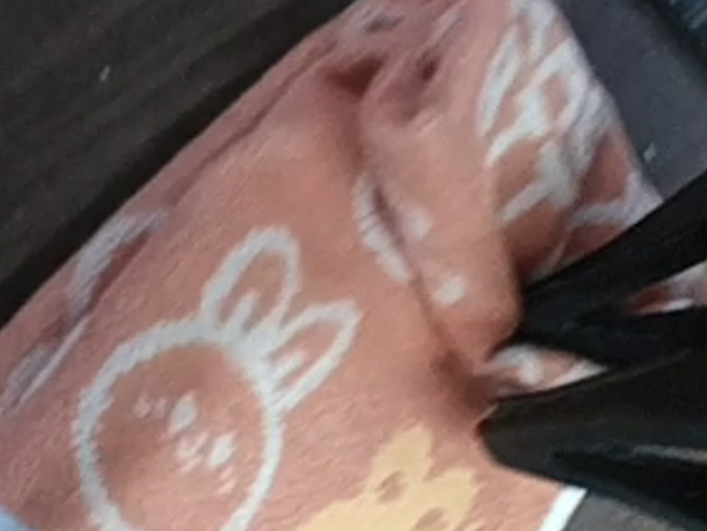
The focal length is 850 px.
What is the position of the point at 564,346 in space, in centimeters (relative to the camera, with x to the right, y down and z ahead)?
(5.0, 1.9, 19.7)

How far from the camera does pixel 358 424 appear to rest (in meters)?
0.182

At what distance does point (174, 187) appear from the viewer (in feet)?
0.556

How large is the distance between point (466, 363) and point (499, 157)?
49 mm

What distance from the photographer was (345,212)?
6.82 inches

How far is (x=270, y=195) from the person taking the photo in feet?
0.547

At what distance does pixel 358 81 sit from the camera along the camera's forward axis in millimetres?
178

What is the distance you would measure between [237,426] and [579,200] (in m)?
0.094

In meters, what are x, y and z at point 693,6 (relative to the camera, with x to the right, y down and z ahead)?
(0.041, -0.031, 0.093)

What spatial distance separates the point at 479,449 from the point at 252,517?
58 mm

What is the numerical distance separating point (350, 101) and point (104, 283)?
63mm

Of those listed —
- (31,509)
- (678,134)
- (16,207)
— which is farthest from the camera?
(678,134)

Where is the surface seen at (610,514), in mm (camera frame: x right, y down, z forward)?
(75, 74, 235)

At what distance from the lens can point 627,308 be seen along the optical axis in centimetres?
19.6

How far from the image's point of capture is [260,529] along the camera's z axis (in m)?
0.171

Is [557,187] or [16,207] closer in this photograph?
[16,207]

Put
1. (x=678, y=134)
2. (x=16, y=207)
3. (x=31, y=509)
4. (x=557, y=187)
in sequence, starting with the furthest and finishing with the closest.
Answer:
(x=678, y=134)
(x=557, y=187)
(x=16, y=207)
(x=31, y=509)

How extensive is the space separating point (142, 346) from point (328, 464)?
52 millimetres

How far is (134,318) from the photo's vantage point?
15.2 centimetres

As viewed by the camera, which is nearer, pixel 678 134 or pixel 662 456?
pixel 662 456

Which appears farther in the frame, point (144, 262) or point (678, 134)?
point (678, 134)

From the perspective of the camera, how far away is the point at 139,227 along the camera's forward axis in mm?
164

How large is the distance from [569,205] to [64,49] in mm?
119
